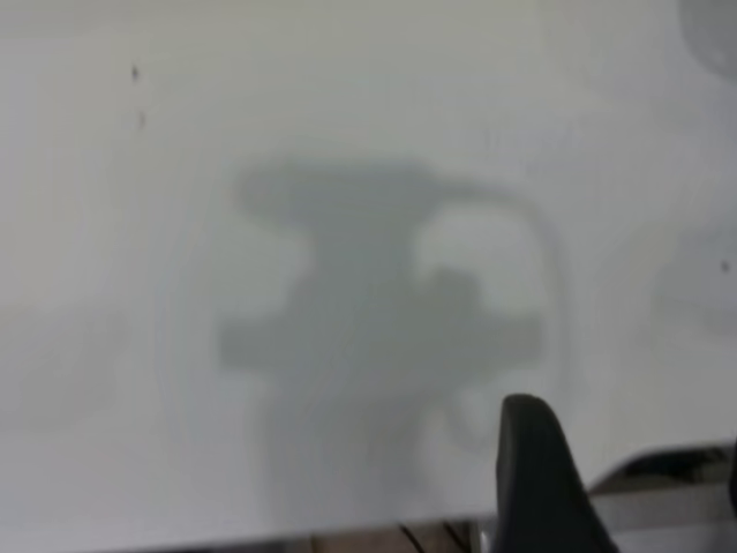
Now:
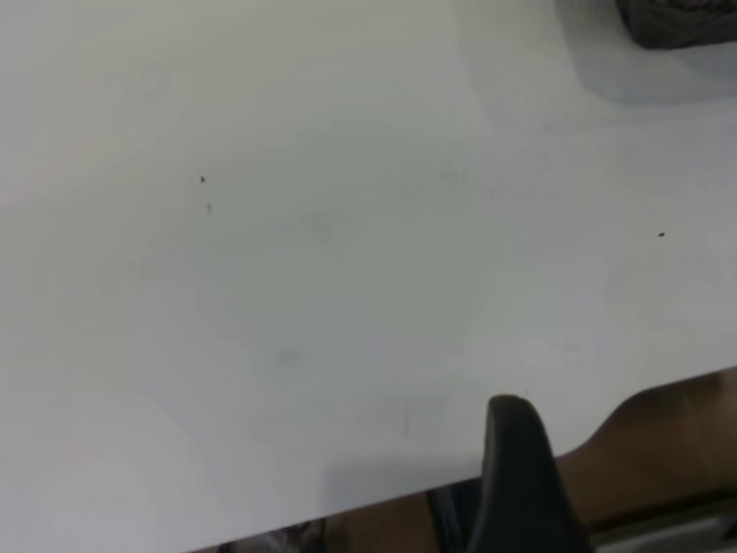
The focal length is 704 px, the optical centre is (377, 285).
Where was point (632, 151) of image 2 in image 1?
[717, 149]
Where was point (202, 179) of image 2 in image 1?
[137, 75]
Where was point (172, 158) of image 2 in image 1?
[95, 35]
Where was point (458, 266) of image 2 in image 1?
[465, 261]
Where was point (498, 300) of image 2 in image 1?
[505, 313]
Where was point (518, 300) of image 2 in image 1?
[529, 317]
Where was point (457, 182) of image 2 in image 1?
[485, 148]
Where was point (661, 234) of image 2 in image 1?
[721, 265]
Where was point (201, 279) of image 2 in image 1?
[125, 220]
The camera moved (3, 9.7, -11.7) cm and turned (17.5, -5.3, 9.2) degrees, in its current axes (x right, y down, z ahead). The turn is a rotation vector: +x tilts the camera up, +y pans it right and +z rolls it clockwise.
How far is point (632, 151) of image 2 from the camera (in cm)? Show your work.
In image 1: (717, 149)
Lens distortion: small
Without the rotation = (717, 149) rotated by (-17.5, 5.3, -9.2) degrees = (782, 305)
Parallax in y = 305 − 151 = 154 px
Pixels from centre = 305 − 285 = 20 px
Depth = (focal length × move down − pixels from centre × move ahead) / parallax = (704 × 9.7 − 20 × (-11.7)) / 154 = (6828.8 − (-234)) / 154 = 7062.8 / 154 = 45.9 cm
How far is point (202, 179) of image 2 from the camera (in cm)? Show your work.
In image 1: (137, 75)
Lens distortion: small
Without the rotation = (137, 75) rotated by (-17.5, 5.3, -9.2) degrees = (203, 331)
Parallax in y = 331 − 179 = 152 px
Pixels from centre = 331 − 285 = 46 px
Depth = (focal length × move down − pixels from centre × move ahead) / parallax = (704 × 9.7 − 46 × (-11.7)) / 152 = (6828.8 − (-538.2)) / 152 = 7367 / 152 = 48.5 cm
